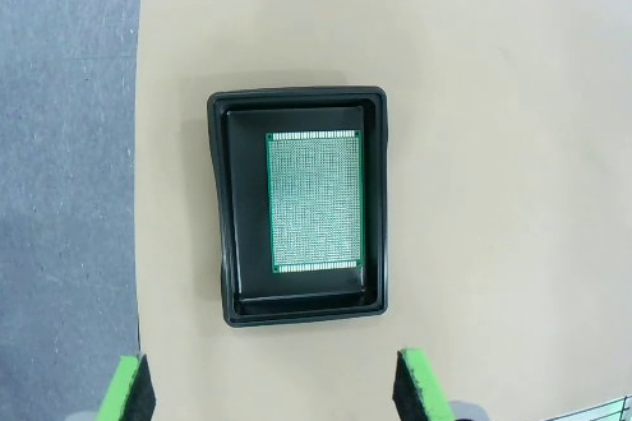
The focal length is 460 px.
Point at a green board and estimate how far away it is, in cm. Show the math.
Pixel: (314, 167)
Opposite edges: (313, 131), (319, 270)
Size in pixels = √((319 - 313)² + (270 - 131)²) = 139 px
Actual size ≈ 12.0 cm
Distance from the camera = focal length × actual size / size in pixels = 460 × 12.0 / 139 = 39.7 cm
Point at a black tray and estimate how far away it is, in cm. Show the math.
Pixel: (261, 295)
Opposite edges: (295, 88), (311, 320)
Size in pixels = √((311 - 295)² + (320 - 88)²) = 233 px
Actual size ≈ 18.9 cm
Distance from the camera = focal length × actual size / size in pixels = 460 × 18.9 / 233 = 37.3 cm
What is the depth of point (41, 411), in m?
1.365
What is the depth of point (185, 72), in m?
0.361
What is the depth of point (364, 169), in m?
0.377
